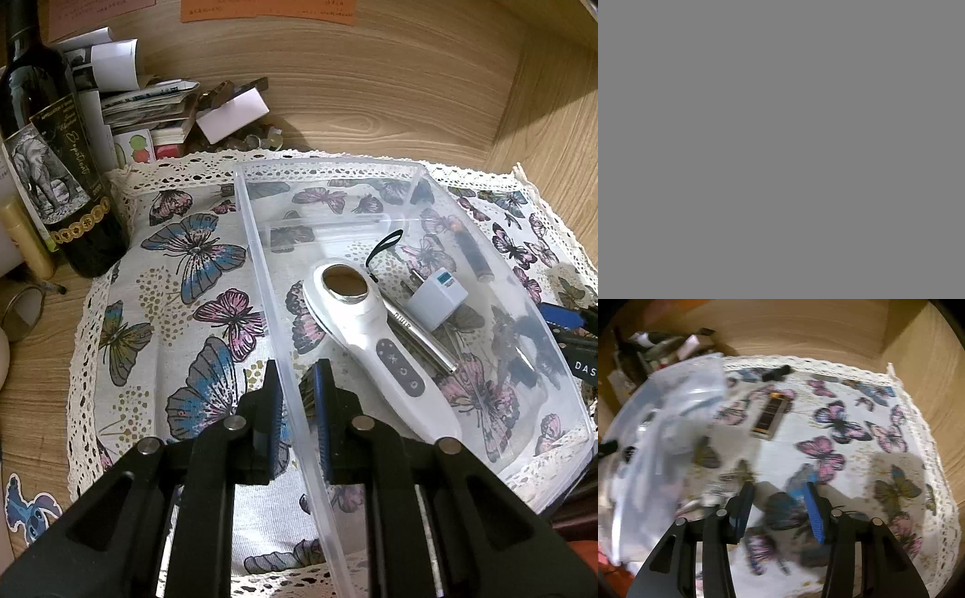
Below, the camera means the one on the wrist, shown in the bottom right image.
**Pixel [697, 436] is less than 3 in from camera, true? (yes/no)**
no

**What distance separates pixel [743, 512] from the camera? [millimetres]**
76 mm

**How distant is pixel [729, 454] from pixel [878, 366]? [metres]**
0.377 m

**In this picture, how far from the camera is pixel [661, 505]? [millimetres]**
112 mm

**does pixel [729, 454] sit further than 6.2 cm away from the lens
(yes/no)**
yes

